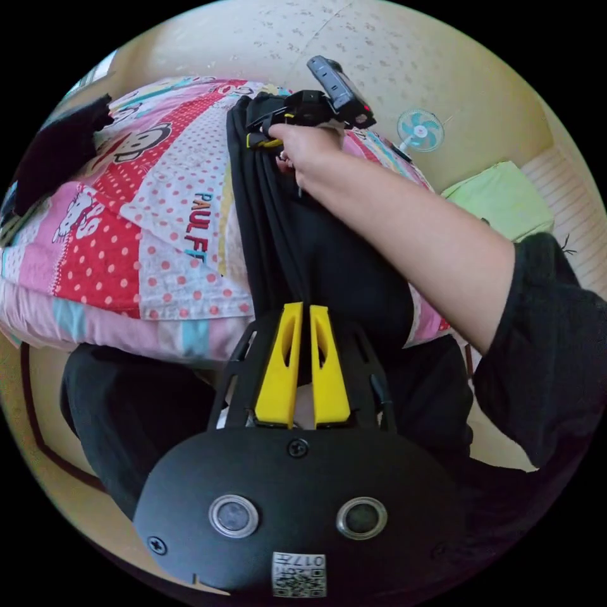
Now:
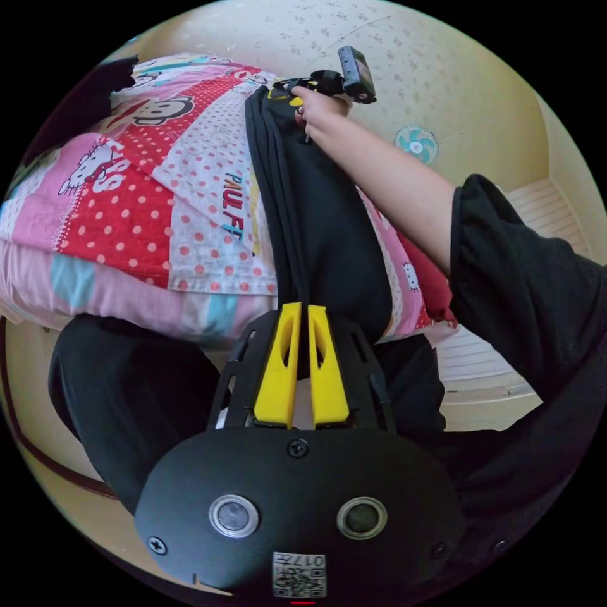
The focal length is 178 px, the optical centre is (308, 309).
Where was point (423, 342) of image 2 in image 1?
[450, 345]
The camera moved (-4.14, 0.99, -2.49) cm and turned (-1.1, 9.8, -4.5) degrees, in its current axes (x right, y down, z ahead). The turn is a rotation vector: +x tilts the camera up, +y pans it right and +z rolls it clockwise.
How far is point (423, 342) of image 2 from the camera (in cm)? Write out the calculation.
Match in image 1: (450, 345)
Lens distortion: too large to triangulate
Depth by eye ≈ 39.6 cm
